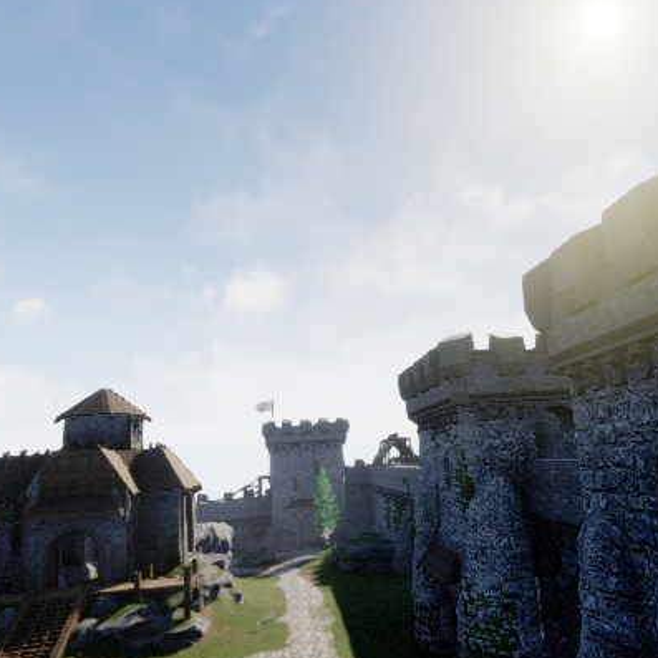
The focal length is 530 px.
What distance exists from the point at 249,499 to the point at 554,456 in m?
52.6

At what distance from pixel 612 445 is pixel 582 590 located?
4.21 metres

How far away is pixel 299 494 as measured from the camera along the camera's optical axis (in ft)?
237

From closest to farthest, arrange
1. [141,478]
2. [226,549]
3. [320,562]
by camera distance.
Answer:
1. [141,478]
2. [226,549]
3. [320,562]

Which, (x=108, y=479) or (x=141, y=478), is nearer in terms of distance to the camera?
(x=108, y=479)

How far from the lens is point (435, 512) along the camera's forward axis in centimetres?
3027

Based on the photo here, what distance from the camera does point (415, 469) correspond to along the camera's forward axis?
151 feet

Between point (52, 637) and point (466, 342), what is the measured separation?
92.7 feet

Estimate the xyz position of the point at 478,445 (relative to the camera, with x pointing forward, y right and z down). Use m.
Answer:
(24.67, 7.32, 5.71)

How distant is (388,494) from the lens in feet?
201

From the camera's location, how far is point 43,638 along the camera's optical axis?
30.7m

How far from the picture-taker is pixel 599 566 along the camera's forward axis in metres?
12.8

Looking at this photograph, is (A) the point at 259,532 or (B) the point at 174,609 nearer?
(B) the point at 174,609

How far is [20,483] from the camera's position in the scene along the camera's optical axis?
40.8m

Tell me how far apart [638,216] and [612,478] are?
6.80 metres

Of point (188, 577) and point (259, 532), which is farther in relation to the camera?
point (259, 532)

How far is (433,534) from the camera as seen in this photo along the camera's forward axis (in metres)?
30.7

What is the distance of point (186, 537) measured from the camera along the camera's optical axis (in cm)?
4160

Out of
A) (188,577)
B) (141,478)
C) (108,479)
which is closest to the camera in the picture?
(188,577)

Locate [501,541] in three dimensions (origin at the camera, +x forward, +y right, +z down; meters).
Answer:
(22.70, 7.94, 9.79)

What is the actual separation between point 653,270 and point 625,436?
14.4 ft

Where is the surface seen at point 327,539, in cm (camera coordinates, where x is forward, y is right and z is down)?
(6382, 0, 2614)

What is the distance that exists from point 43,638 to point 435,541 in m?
22.6
